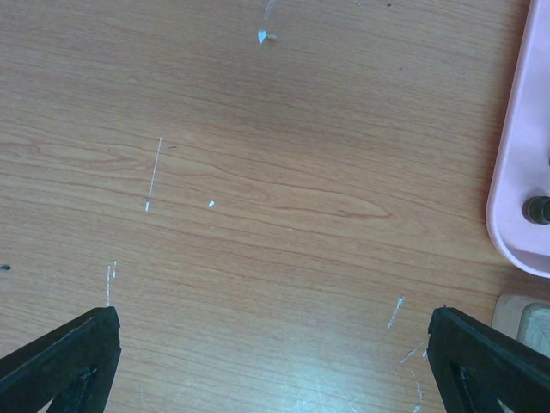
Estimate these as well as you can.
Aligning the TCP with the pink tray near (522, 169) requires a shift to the right.
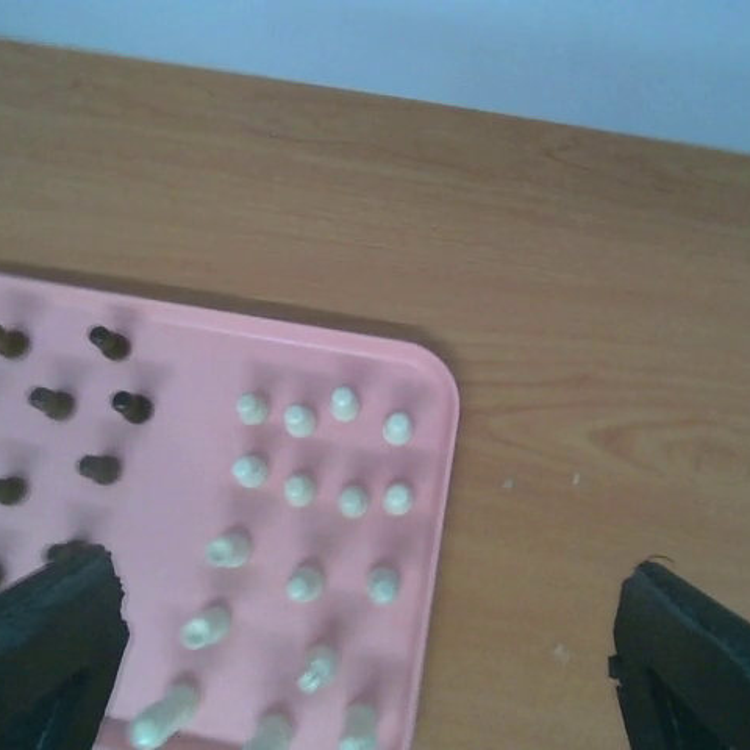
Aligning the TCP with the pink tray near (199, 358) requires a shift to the left.
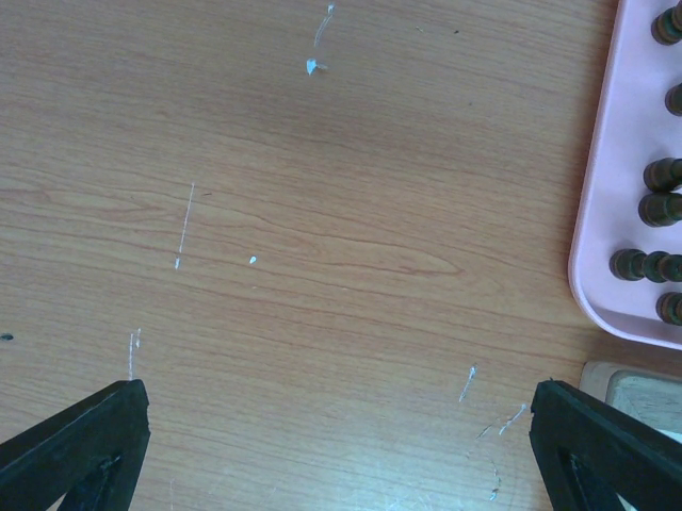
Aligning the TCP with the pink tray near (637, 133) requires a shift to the right.
